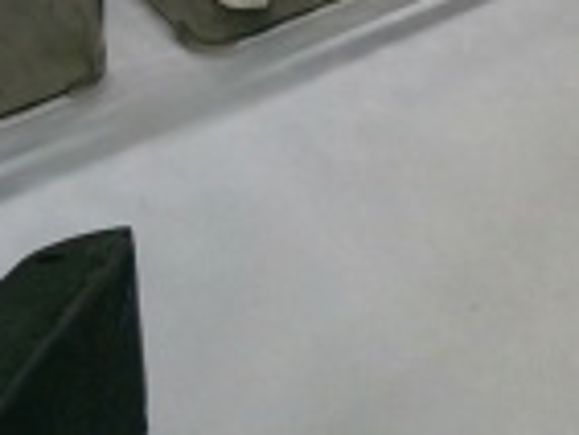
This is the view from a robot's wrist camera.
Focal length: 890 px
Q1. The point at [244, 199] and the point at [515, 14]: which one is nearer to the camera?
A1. the point at [244, 199]

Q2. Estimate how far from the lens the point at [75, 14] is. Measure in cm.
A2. 22.5 cm

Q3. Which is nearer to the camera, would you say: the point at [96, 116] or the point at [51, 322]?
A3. the point at [51, 322]

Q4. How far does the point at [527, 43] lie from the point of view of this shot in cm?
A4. 28.6 cm

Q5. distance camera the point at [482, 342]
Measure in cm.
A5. 21.0 cm

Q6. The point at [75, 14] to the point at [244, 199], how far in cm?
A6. 6.1 cm

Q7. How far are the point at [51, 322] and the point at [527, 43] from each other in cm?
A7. 23.7 cm

